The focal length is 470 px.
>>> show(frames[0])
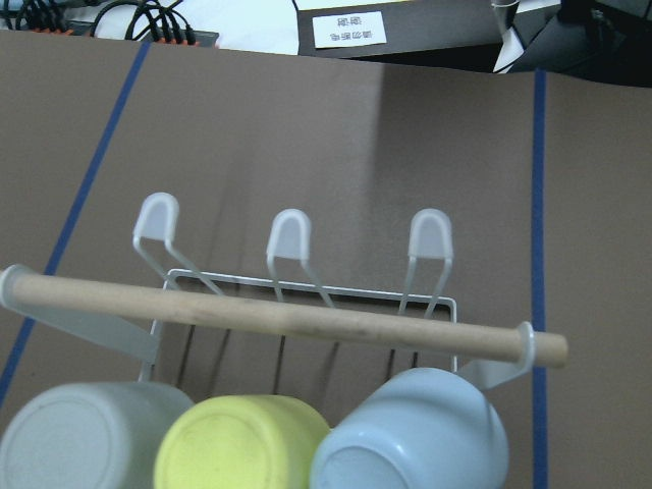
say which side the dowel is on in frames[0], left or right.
Left.
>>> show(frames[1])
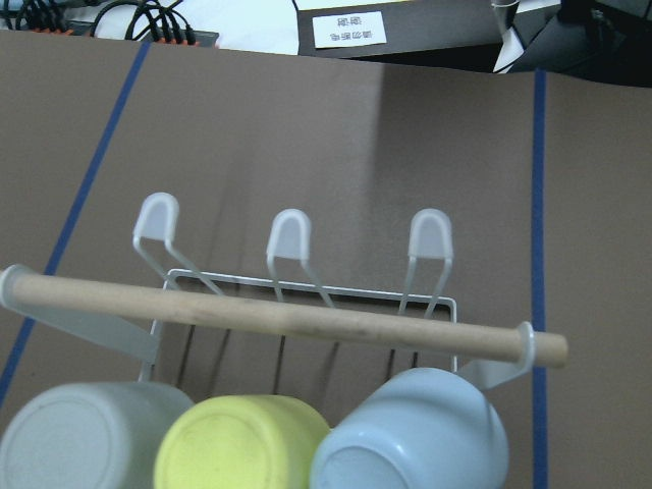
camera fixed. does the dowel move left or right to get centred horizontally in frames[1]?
Right.
